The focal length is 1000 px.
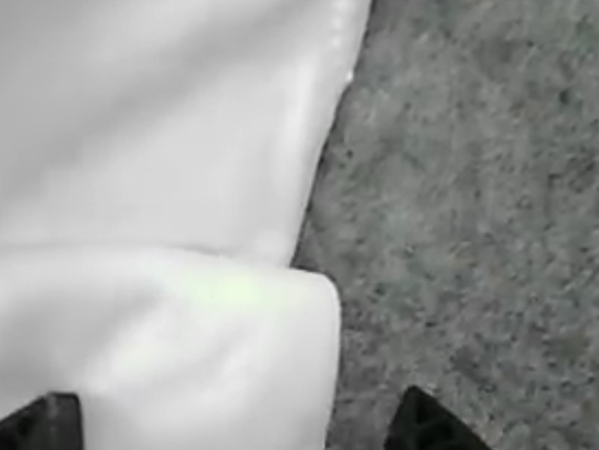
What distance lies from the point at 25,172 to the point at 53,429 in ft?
0.12

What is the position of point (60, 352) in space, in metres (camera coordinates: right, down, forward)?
(-0.035, 0.019, 0.144)

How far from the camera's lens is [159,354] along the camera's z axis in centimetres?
14.7

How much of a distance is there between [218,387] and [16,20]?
0.198ft

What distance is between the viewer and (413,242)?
0.15 m

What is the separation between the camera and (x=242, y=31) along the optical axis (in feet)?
0.48

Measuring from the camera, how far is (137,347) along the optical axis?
0.480 ft

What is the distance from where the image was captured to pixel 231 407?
14.8cm

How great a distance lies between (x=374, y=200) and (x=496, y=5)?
3.2 cm

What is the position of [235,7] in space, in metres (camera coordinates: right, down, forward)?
(-0.009, -0.031, 0.146)

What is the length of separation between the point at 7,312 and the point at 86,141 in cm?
2.8

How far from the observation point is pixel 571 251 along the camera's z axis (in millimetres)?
156

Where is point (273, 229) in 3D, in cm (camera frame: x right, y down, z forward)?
(-0.4, 0.1, 15.4)

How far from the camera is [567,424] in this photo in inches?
6.25

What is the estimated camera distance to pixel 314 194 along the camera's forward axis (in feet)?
0.48

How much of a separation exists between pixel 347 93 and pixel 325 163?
1.0 centimetres

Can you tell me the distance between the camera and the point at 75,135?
0.472ft
